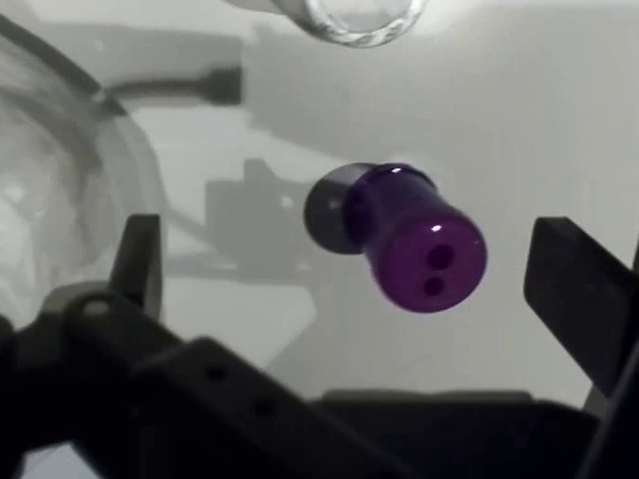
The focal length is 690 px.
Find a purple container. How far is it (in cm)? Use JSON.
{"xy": [421, 241], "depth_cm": 25.9}
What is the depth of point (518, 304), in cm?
35.4
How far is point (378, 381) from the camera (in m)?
0.366
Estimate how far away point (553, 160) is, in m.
0.326
